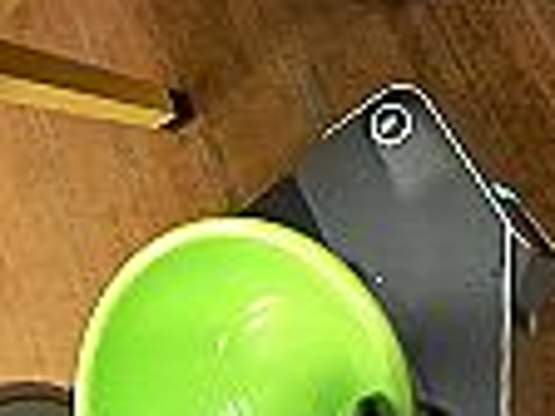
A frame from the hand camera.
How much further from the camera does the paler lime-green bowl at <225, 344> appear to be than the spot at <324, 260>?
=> about 0.03 metres
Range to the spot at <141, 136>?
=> about 1.30 metres
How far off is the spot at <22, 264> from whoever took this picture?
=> about 1.68 metres
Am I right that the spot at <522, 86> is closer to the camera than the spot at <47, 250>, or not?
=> yes
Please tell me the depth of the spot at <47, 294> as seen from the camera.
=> about 1.60 metres
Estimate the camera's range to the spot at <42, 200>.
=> about 1.59 metres
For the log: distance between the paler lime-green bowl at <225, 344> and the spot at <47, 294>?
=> about 1.64 metres
